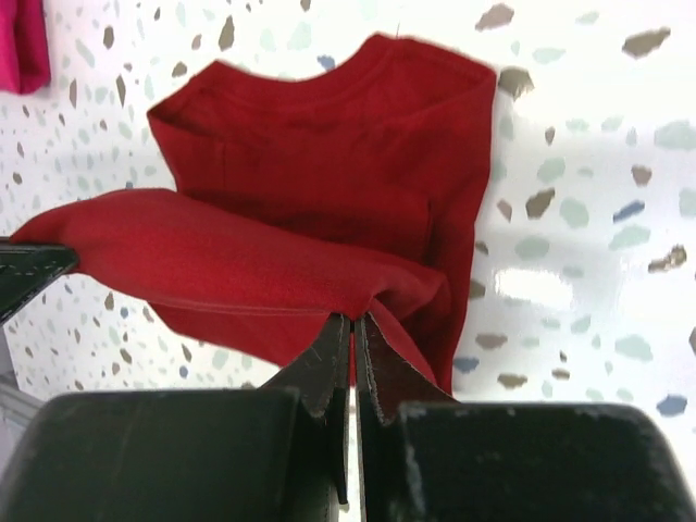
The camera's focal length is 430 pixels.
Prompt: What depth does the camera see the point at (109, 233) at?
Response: Maybe 0.238 meters.

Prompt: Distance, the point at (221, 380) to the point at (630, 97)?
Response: About 0.401 meters apart.

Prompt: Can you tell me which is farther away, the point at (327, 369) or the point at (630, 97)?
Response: The point at (630, 97) is further.

